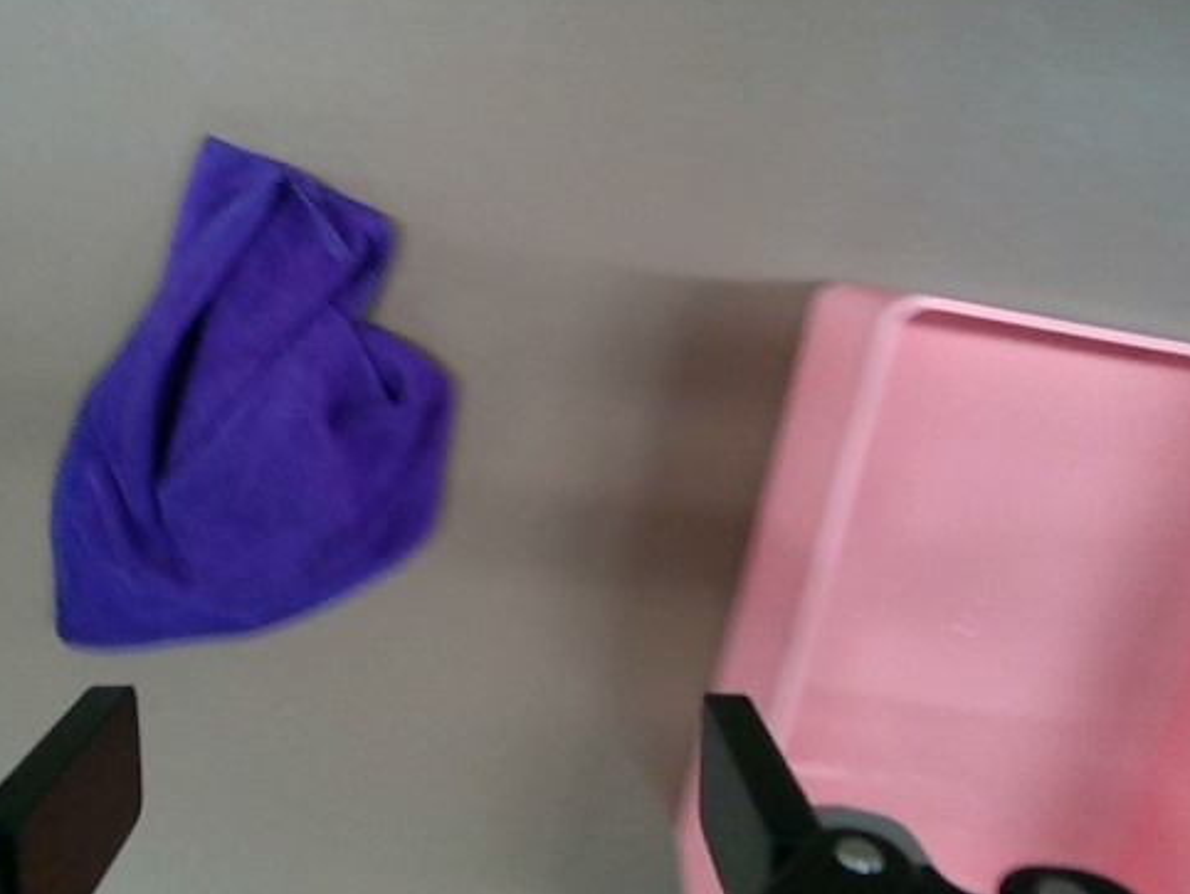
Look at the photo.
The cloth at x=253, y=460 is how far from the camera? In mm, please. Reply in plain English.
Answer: The cloth at x=253, y=460 is at a depth of 417mm.
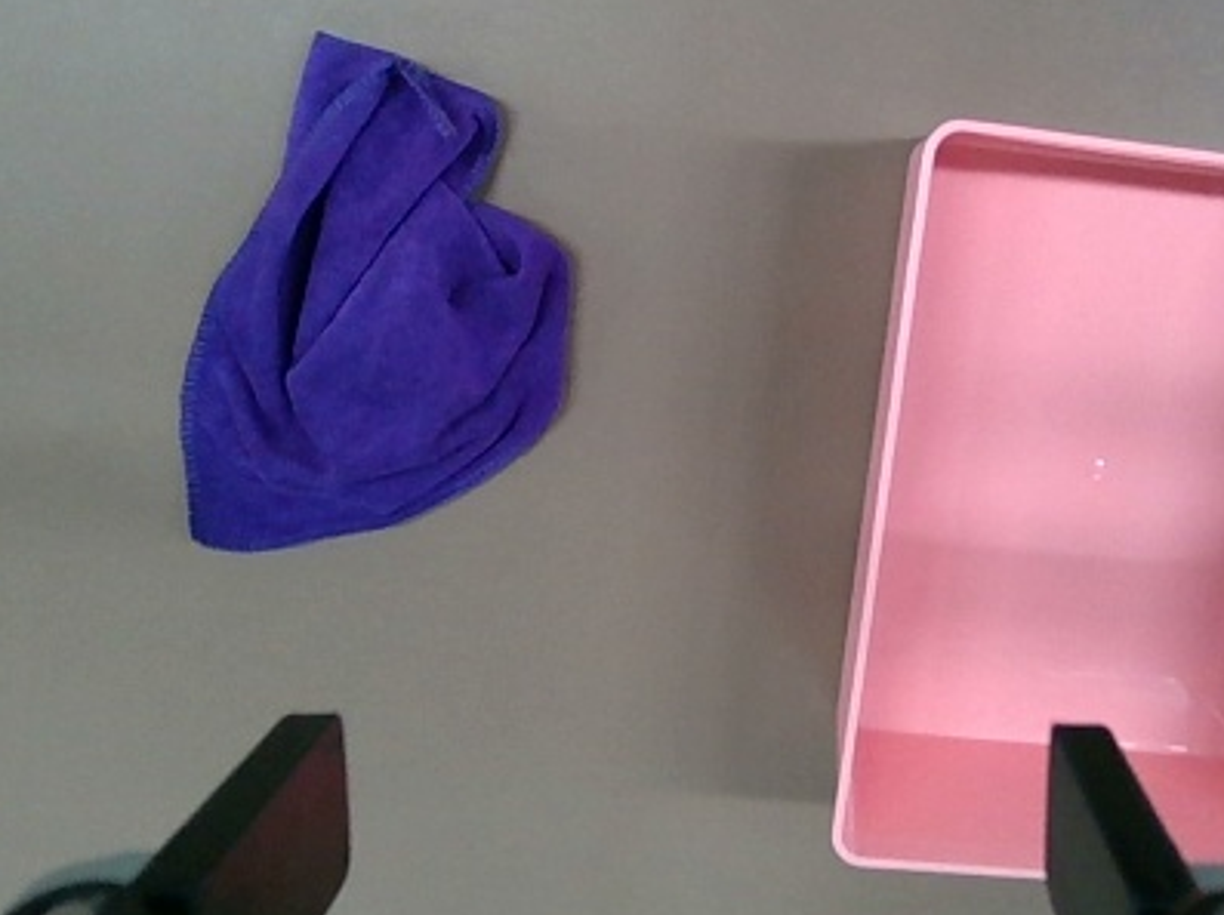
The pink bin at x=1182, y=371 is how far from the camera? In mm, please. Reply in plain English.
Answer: The pink bin at x=1182, y=371 is at a depth of 582mm.
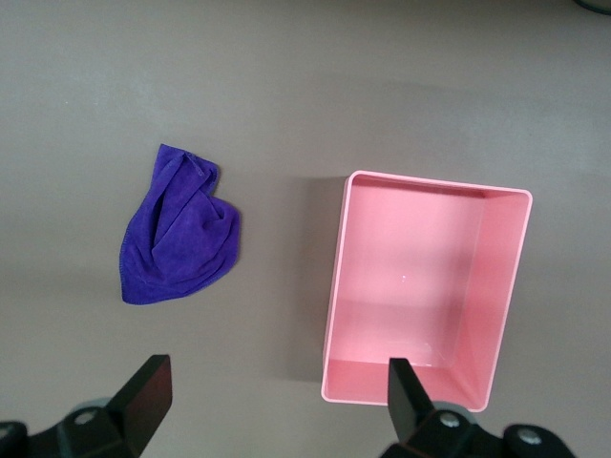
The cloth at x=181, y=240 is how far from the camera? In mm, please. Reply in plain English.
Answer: The cloth at x=181, y=240 is at a depth of 540mm.
